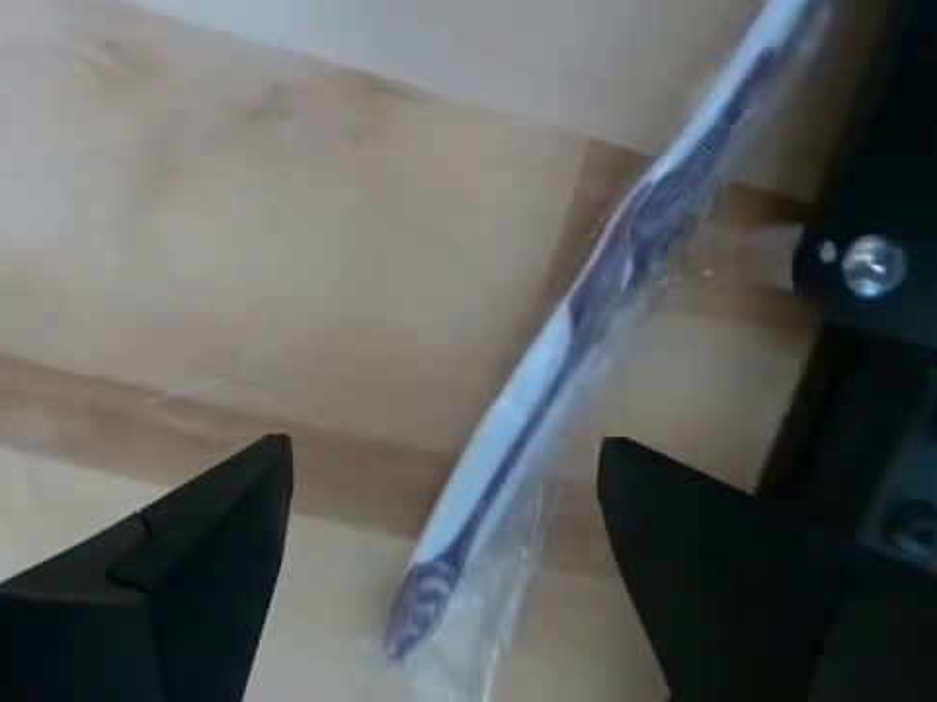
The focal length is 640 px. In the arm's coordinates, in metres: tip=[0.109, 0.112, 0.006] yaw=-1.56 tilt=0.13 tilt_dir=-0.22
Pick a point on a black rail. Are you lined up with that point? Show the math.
Black rail: pixel (914, 429)
Going straight down, the gripper lands at: (435, 423)
Offset right in the picture ≈ 0.080 m
Offset up in the picture ≈ 0.006 m
Picture right, in the arm's axes = (cos(yaw), sin(yaw)) = (cos(-1.56), sin(-1.56)) = (0.011, -1.000)
Picture up, in the arm's axes = (-sin(yaw), cos(yaw)) = (1.000, 0.011)
Move = offset right · picture right + offset up · picture up = 0.080 · (0.011, -1.000) + 0.006 · (1.000, 0.011) = (0.007, -0.080) m
New position = tip + move = (0.109, 0.112) + (0.007, -0.080) = (0.116, 0.032) m
Length of the move = √(0.007² + (-0.080)²) = 0.080 m
Lined up (within 0.02 m)? 0.080 ≥ 0.02, so no
